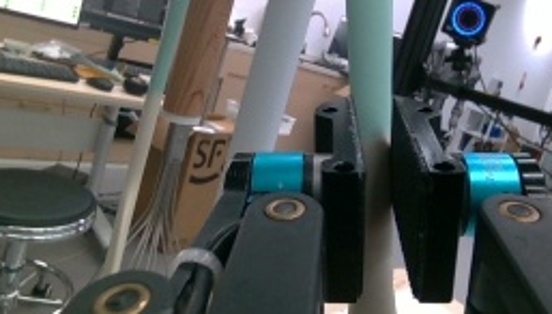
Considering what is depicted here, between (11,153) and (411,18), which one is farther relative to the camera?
(11,153)

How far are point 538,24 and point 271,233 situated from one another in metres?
6.942

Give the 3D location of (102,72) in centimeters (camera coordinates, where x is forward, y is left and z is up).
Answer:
(171.3, 61.2, 30.4)

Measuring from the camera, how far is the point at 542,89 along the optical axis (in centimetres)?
593.6

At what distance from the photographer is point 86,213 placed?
4.099 ft

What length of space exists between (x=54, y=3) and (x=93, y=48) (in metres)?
0.441

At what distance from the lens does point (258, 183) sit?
0.287 ft

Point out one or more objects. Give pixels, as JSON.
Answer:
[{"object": "long utensil", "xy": [370, 1]}]

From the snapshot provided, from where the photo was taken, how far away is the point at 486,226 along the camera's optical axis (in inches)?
2.66

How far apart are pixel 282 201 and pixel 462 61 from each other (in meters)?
1.417

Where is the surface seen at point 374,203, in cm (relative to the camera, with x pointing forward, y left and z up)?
(10.2, -2.2, -1.0)

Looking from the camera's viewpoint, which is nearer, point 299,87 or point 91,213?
point 91,213

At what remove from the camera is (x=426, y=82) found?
4.779 feet

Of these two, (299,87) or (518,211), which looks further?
(299,87)

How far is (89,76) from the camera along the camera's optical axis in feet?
5.458

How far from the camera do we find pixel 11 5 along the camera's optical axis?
5.051ft

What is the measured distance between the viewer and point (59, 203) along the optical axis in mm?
1250
